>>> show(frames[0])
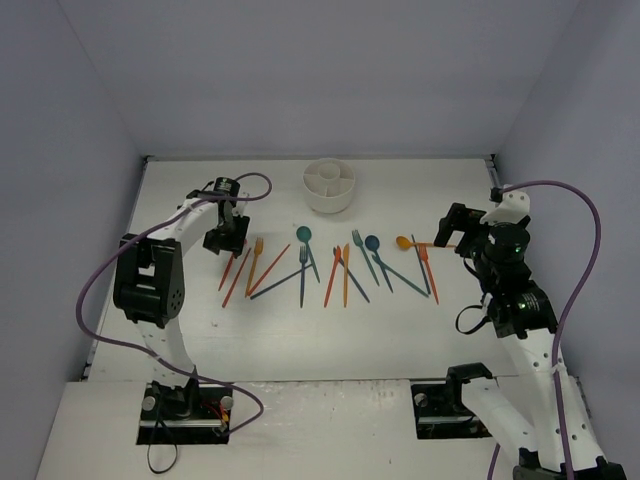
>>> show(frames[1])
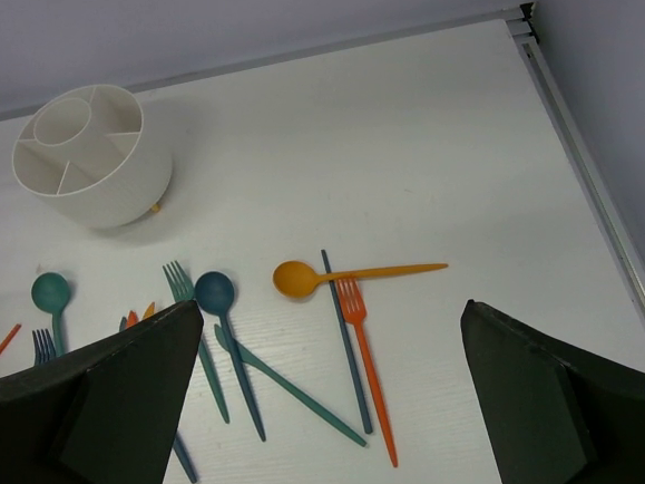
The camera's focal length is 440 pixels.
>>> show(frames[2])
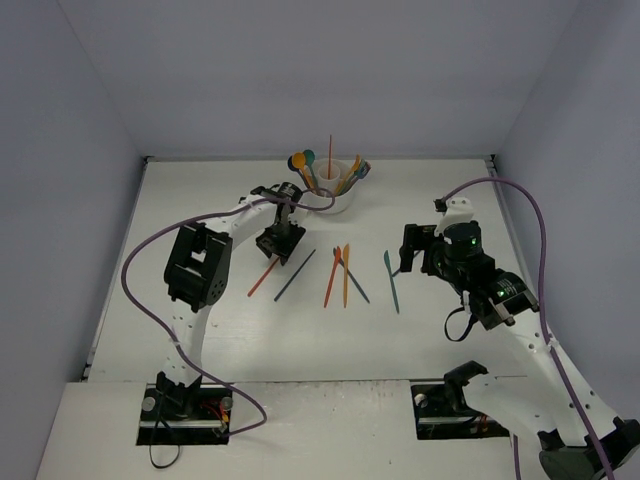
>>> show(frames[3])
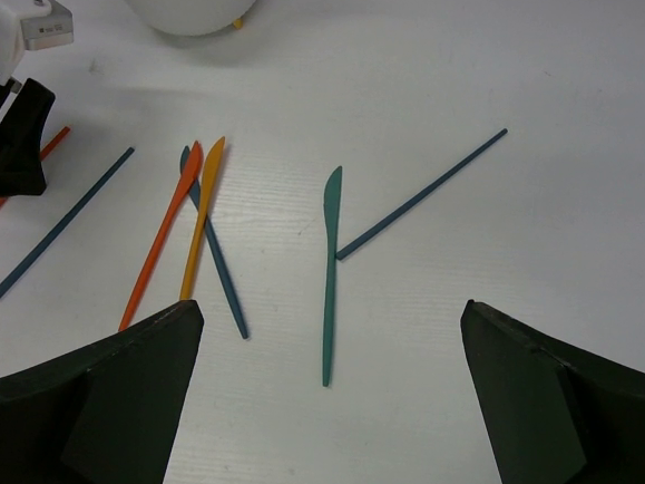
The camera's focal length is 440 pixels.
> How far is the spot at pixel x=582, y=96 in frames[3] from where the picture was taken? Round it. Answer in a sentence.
It's 0.38 metres away.
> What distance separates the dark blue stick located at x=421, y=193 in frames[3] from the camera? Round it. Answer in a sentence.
It's about 0.38 metres away.
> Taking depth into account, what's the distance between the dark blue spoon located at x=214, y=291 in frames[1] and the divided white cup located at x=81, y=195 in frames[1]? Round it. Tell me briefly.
0.16 metres or so.
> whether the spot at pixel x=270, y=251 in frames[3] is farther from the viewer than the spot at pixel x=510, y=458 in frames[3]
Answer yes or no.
yes
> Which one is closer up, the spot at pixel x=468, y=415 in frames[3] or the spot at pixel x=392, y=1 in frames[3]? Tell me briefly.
The spot at pixel x=468, y=415 in frames[3].
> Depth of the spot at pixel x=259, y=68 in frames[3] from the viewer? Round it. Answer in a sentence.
I'd say 0.42 metres.
